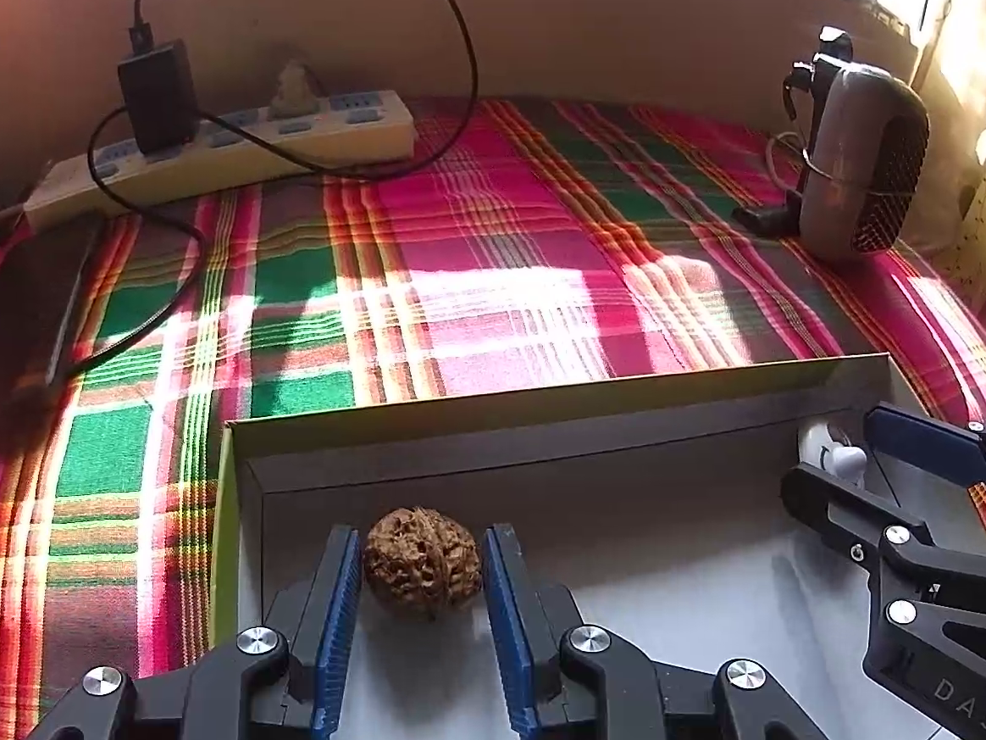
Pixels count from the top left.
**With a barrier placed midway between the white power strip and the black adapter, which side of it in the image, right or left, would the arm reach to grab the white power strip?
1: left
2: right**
2

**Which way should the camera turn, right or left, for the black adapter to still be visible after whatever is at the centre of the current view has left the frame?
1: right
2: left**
2

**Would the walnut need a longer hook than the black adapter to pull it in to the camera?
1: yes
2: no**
2

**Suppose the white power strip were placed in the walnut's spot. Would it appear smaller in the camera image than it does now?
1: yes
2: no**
2

